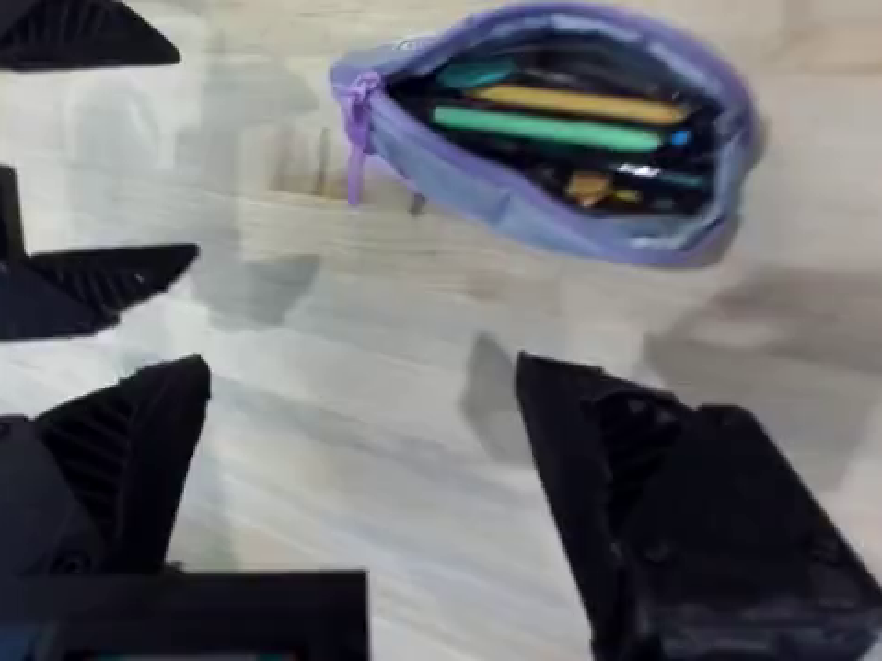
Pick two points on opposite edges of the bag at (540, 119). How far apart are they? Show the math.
True span ≈ 20.3 cm
Endpoints: (332, 73), (749, 165)
Span in the image = sqrt((749 - 332)^2 + (165 - 73)^2) = 427 px
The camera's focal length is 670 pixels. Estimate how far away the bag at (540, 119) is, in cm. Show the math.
Distance = focal length * true span / span in the image = 670 * 20.3 / 427 = 31.9 cm
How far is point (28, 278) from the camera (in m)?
0.326
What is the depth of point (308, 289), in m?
0.450
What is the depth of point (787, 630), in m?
0.097
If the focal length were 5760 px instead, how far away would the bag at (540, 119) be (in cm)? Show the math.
Distance = focal length * true span / span in the image = 5760 * 20.3 / 427 = 273.8 cm
